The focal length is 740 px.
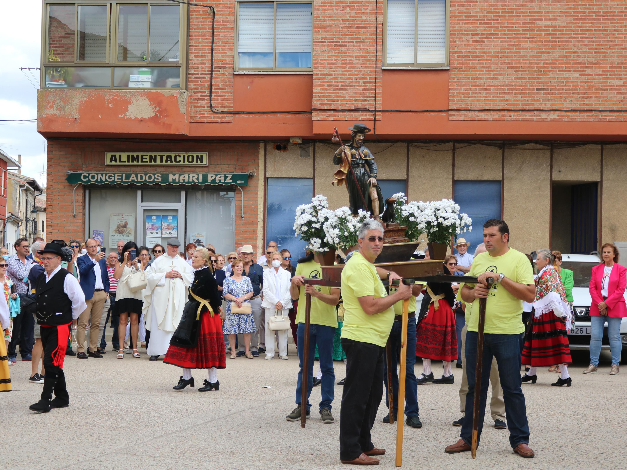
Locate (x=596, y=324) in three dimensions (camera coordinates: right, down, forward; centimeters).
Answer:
(464, 146, 1207)

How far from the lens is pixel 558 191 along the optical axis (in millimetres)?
19189

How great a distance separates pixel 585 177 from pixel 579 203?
52.3 inches

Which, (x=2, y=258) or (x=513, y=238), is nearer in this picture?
(x=2, y=258)

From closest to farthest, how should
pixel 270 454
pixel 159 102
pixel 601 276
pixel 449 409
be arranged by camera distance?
pixel 270 454
pixel 449 409
pixel 601 276
pixel 159 102

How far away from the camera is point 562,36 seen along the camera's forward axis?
16814 mm

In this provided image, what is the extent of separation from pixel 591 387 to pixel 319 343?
461 centimetres

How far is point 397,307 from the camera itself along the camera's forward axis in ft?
25.7

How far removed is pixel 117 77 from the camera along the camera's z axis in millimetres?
17452

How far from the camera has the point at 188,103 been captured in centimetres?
1731

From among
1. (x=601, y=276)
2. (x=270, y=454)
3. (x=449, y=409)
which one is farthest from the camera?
(x=601, y=276)

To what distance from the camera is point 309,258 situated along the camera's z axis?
334 inches

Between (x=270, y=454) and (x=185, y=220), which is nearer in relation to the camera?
(x=270, y=454)

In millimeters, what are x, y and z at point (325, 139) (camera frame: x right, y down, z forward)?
(290, -2281, 17484)

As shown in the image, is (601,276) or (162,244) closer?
(601,276)

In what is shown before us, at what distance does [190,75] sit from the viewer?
57.6ft

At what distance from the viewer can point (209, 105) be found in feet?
57.4

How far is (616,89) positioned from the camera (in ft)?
54.9

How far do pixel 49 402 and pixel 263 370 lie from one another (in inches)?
167

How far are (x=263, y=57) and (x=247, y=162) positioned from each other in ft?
8.37

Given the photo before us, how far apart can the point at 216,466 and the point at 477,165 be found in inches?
510

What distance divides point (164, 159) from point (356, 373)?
12777 mm

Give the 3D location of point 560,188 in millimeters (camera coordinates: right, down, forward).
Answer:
(6423, -1200, 19095)
